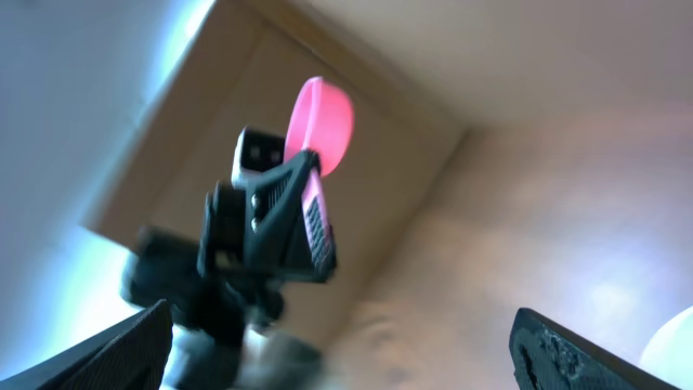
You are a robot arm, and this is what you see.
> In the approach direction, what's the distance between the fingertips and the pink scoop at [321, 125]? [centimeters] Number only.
15.2
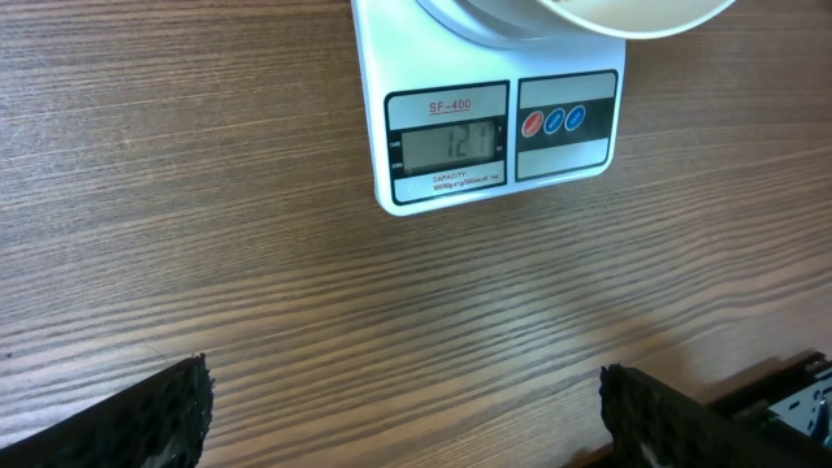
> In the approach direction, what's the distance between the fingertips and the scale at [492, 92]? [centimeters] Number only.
15.2
